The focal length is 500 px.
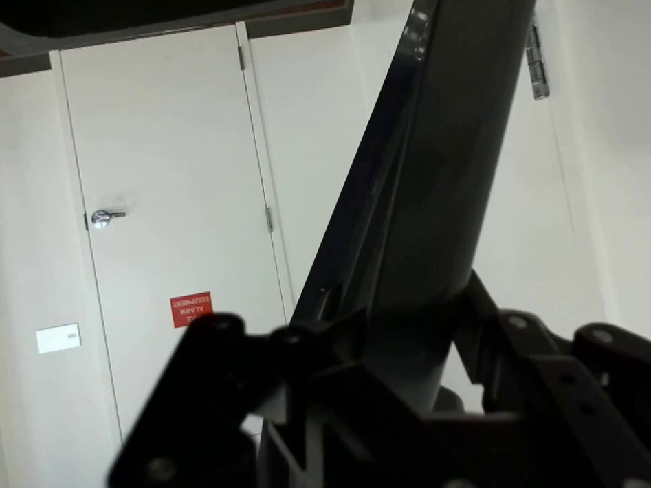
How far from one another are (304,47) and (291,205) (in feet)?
2.731

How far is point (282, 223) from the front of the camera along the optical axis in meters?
2.538

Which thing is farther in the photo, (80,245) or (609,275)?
(80,245)

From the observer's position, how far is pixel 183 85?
2.583 m

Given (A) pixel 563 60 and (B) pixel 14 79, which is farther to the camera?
(B) pixel 14 79

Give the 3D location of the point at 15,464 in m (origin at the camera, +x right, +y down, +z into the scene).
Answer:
(-1.495, 1.067, 2.444)

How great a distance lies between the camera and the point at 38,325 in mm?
2498

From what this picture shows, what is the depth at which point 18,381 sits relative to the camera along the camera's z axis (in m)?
2.476

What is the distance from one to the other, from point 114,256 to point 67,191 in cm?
41.5

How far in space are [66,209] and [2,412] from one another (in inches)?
40.60

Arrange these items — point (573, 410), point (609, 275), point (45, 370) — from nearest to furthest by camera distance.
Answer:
point (573, 410), point (609, 275), point (45, 370)

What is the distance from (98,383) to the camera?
247.3 cm

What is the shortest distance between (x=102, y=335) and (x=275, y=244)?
959 millimetres

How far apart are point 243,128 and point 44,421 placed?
68.38 inches

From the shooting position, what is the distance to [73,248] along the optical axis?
99.49 inches

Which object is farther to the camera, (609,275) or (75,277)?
(75,277)

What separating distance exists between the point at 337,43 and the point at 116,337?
6.091 ft

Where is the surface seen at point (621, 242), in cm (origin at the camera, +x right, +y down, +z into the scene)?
(39.7, -0.2, 67.6)

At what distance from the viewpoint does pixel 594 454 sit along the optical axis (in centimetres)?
7.5

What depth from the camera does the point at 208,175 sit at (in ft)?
8.361

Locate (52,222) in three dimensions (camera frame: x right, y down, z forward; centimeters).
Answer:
(-136.6, -10.8, 253.7)

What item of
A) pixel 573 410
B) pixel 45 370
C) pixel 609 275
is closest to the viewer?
pixel 573 410

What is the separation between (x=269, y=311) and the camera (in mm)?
2491
